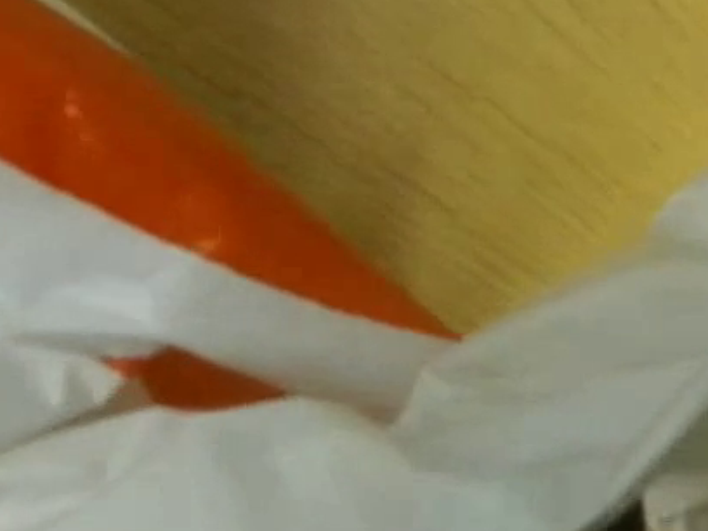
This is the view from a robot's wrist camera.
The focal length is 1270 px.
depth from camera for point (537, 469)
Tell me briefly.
0.131 metres.

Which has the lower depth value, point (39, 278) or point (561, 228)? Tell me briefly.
Point (39, 278) is closer to the camera.

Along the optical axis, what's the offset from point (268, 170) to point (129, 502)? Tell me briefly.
About -0.121 metres.

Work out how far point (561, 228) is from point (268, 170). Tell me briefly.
approx 0.066 metres

